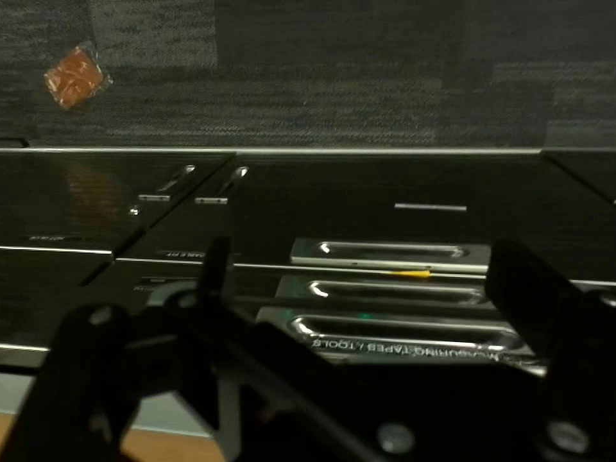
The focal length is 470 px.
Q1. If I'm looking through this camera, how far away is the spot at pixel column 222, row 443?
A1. 10.3 cm.

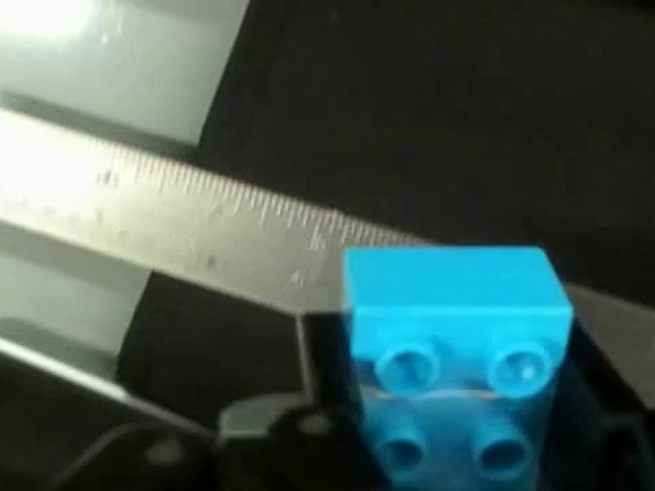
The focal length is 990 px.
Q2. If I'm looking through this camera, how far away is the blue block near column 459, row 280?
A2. 15.7 cm.

